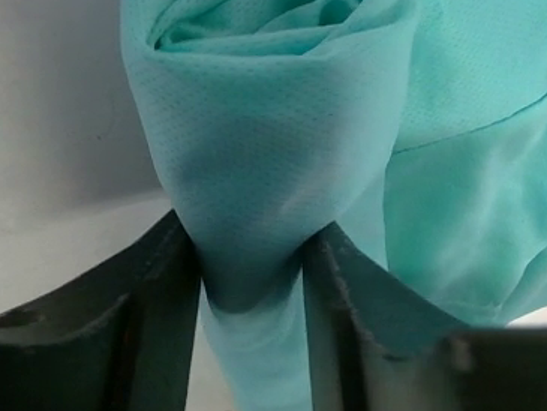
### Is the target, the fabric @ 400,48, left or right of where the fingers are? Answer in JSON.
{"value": "right"}

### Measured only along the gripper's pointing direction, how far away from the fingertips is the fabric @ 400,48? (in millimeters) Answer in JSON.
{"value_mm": 11}

